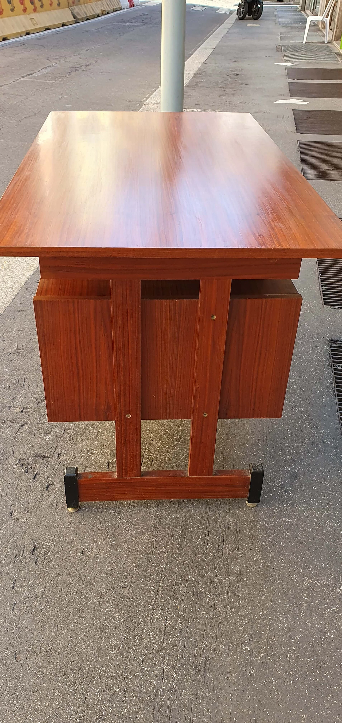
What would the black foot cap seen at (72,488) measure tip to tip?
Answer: 0.4 ft.
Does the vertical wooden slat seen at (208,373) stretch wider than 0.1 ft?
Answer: Yes.
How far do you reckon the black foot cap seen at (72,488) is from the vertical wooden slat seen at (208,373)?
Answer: 1.6 ft.
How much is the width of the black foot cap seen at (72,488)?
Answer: 0.1 ft.
